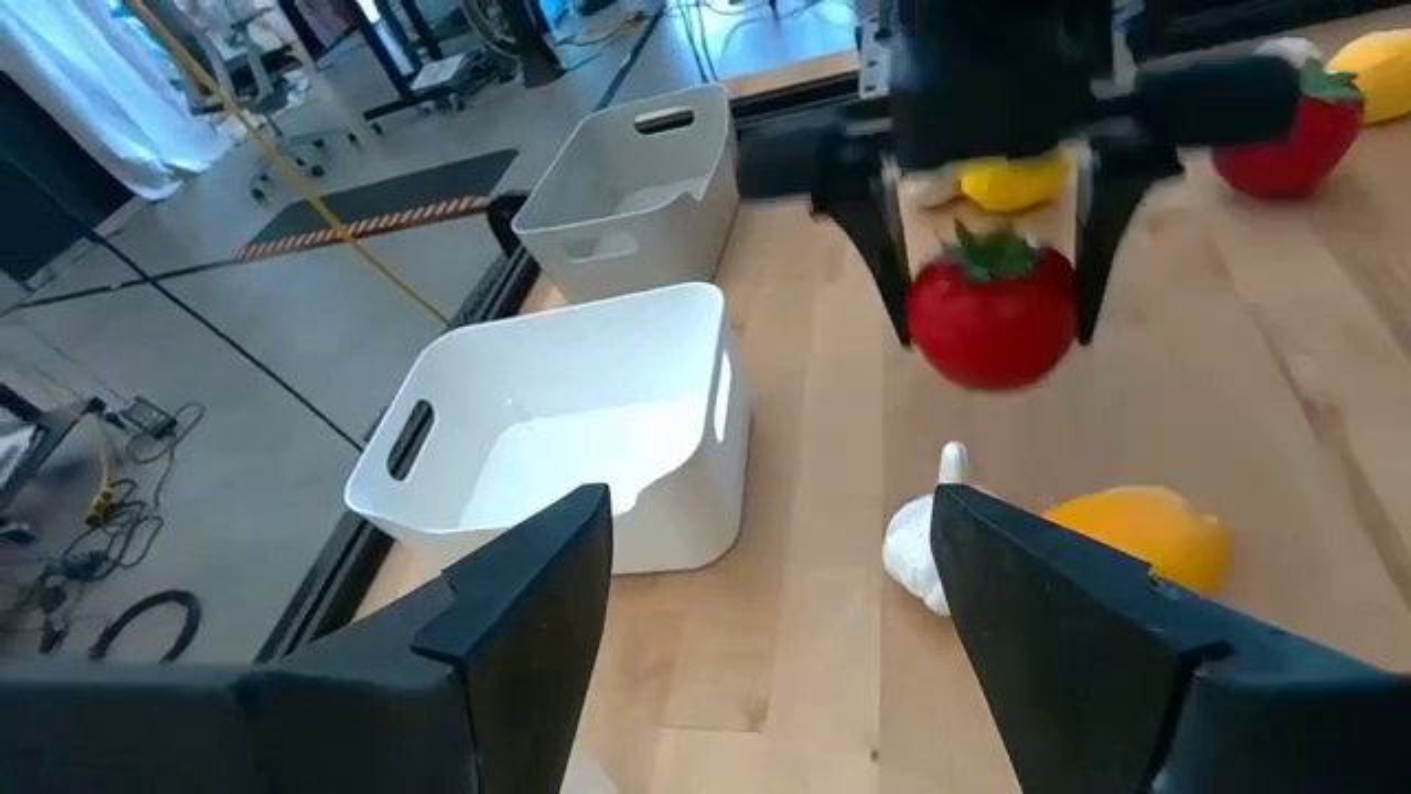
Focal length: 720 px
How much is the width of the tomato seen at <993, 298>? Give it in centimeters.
6.4 centimeters.

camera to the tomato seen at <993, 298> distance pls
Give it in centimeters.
27.6 centimeters.

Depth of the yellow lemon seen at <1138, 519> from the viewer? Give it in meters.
0.259 meters.

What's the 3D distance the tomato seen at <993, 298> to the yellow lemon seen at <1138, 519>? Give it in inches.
3.8 inches.

